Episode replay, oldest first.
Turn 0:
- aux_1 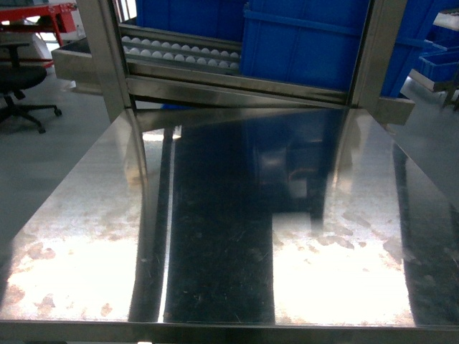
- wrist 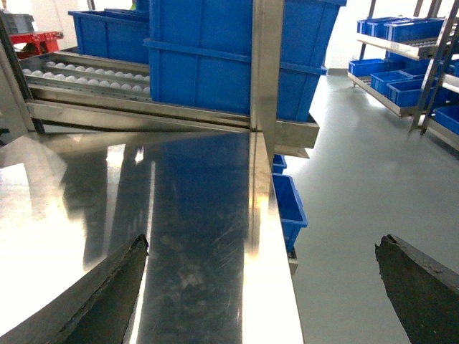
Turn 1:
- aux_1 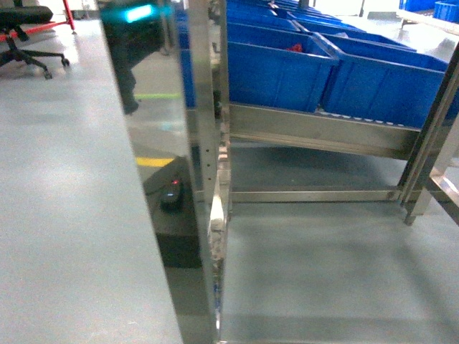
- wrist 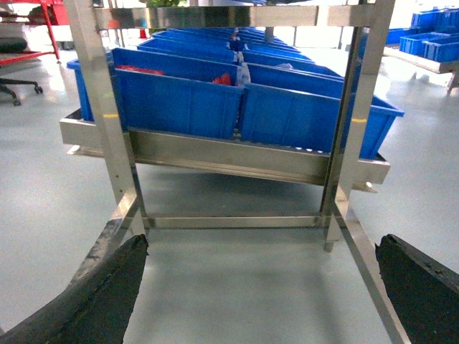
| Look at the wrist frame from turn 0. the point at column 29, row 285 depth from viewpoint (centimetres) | 33 |
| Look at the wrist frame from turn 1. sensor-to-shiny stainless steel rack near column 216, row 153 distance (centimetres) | 87 |
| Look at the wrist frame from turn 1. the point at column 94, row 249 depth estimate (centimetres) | 62 |
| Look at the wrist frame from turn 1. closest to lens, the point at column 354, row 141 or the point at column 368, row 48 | point at column 368, row 48 |
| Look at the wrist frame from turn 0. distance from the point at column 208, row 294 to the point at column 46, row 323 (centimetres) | 28 |
